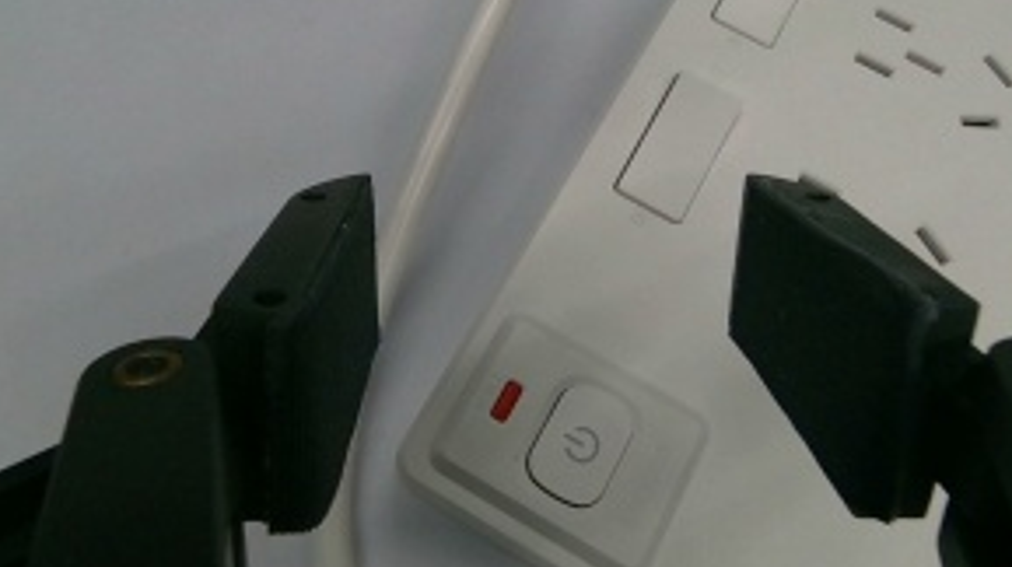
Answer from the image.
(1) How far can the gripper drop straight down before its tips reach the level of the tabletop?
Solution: I'd estimate 4.8 cm.
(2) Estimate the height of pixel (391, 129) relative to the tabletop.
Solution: It's 0.0 cm up.
